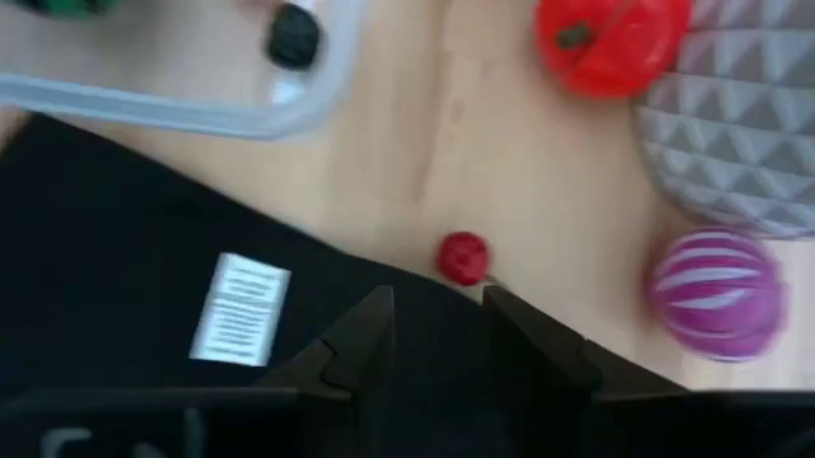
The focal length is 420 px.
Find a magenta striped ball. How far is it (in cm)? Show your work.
Pixel: (716, 293)
Edges: (692, 349), (748, 237)
Span in the image = √((748 − 692)² + (349 − 237)²) = 125 px
True span ≈ 5.0 cm
Distance = focal length × true span ÷ span in the image = 420 × 5.0 ÷ 125 = 16.8 cm
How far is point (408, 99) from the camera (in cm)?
18.9
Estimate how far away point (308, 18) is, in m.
0.170
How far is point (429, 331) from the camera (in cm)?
17.7
